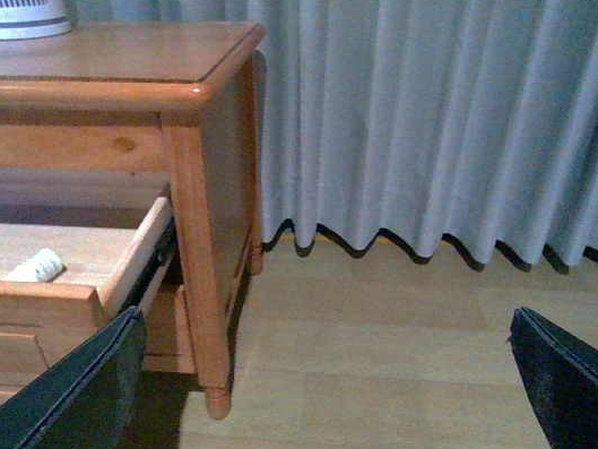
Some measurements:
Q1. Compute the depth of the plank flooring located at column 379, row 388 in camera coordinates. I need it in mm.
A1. 741 mm

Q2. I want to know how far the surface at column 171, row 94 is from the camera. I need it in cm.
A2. 40.5 cm

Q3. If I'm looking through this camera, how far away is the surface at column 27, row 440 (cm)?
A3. 6.2 cm

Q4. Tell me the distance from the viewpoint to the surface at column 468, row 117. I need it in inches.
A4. 34.9 in

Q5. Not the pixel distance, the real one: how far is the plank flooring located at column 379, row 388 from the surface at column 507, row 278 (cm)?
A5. 44.5 cm

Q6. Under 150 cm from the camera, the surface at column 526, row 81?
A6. Yes

